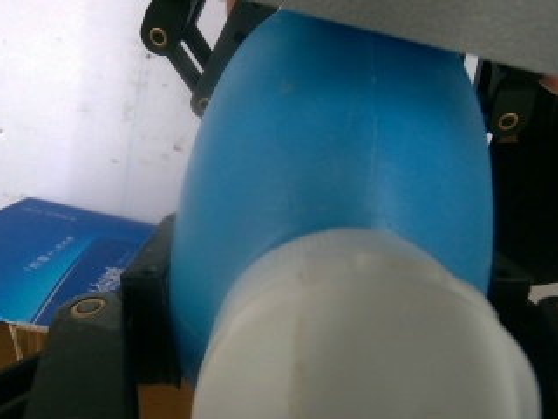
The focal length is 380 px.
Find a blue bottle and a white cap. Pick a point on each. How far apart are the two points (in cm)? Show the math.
Blue bottle: pixel (339, 144), depth ≈ 7.6 cm
White cap: pixel (358, 336), depth ≈ 5.4 cm
Offset in the image plane ≈ 3.1 cm
Depth offset = 7.6 - 5.4 = 2.2 cm
Straight-line distance = √(offset in the image plane² + depth offset²) = √(3.1² + 2.2²) = 3.8 cm
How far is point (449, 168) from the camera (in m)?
0.08
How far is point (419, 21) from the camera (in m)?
0.06
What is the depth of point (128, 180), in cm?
34.1
